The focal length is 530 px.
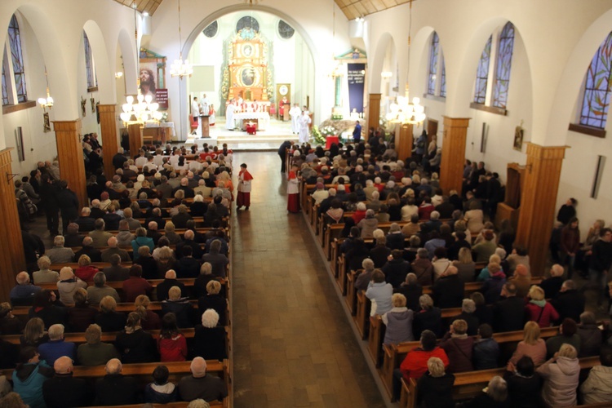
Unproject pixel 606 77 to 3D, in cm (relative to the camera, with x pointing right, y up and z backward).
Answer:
(609, 257, -1081)

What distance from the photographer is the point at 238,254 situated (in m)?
11.4

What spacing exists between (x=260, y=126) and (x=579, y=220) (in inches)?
724

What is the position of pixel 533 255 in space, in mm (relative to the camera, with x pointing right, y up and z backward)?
(4220, -962, -9914)

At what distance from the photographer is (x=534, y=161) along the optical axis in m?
9.54

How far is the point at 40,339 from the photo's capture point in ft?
18.6

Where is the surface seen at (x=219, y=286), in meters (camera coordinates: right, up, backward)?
(-1.10, -1.04, -6.76)

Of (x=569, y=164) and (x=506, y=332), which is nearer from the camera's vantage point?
(x=506, y=332)

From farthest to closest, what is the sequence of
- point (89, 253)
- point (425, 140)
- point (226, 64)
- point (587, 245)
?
point (226, 64) → point (425, 140) → point (587, 245) → point (89, 253)

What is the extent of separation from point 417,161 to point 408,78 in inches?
103

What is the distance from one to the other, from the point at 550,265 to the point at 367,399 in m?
5.89

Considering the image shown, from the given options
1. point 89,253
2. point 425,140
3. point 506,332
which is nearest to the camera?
point 506,332

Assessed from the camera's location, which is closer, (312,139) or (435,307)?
(435,307)

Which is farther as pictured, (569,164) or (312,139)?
(312,139)

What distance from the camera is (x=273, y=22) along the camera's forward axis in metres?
30.5

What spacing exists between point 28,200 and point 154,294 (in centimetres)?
693

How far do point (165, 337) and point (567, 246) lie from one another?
748cm

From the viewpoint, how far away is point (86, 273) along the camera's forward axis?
748 cm

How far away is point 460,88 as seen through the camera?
1268 cm

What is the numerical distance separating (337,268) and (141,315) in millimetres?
4453

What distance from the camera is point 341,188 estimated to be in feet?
38.9

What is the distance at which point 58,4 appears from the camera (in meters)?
10.8

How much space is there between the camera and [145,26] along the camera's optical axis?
21.7 m
